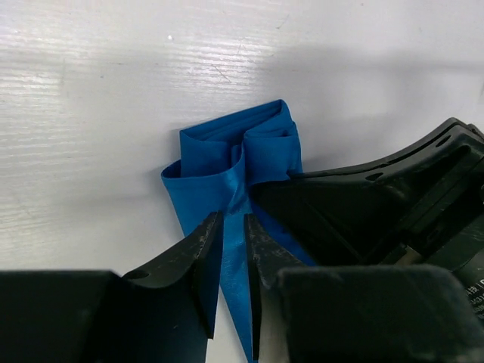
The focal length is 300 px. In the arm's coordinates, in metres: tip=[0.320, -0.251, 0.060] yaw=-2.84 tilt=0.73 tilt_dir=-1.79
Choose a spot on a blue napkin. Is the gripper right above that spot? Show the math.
Blue napkin: pixel (239, 150)
Going straight down, the gripper lands at: (218, 204)
Gap right in the image ≈ 0.019 m
Gap up in the image ≈ 0.028 m
Image right, in the arm's axes = (cos(yaw), sin(yaw)) = (cos(-2.84), sin(-2.84)) = (-0.955, -0.297)
Image up, in the arm's axes = (-sin(yaw), cos(yaw)) = (0.297, -0.955)
Move = gap right × image right + gap up × image up = 0.019 × (-0.955, -0.297) + 0.028 × (0.297, -0.955) = (-0.010, -0.032) m
Goal = tip + move = (0.320, -0.251) + (-0.010, -0.032) = (0.310, -0.283) m
Distance to move = √((-0.010)² + (-0.032)²) = 0.034 m
Lined up (within 0.02 m)? 0.034 ≥ 0.02, so no
